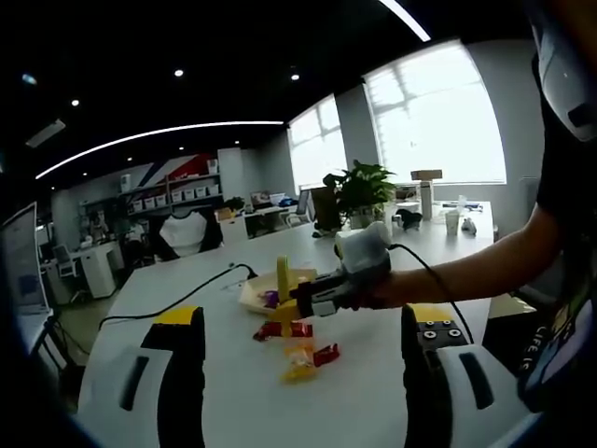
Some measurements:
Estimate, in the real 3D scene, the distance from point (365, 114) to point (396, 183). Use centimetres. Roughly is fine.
111 centimetres

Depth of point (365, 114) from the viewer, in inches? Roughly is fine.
96 inches

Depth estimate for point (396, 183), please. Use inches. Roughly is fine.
94 inches

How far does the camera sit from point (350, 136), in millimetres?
2790 millimetres

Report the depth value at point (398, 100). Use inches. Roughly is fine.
78 inches

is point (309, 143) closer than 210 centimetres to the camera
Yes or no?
no

